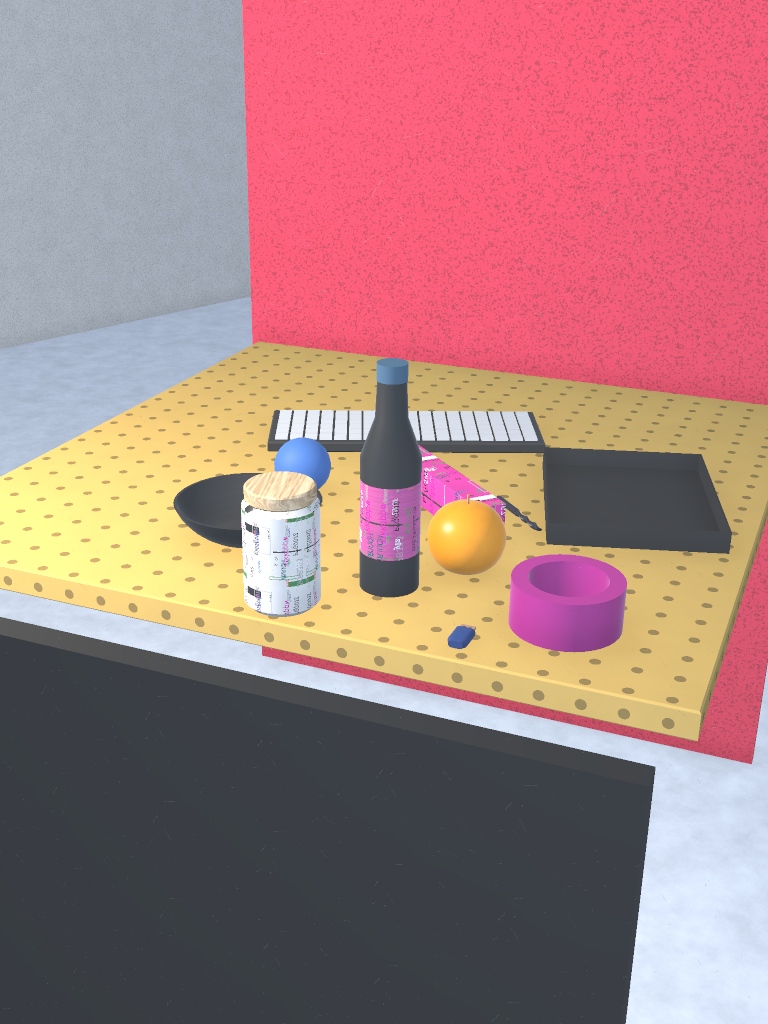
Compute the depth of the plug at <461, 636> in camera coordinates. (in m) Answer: 1.132 m
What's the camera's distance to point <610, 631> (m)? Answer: 1.135 m
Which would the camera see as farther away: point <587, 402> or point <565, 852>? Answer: point <587, 402>
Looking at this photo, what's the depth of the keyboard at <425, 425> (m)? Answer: 1.649 m
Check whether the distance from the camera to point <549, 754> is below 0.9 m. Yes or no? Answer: yes
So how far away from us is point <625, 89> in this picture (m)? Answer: 1.718 m
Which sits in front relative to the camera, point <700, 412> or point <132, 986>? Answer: point <132, 986>
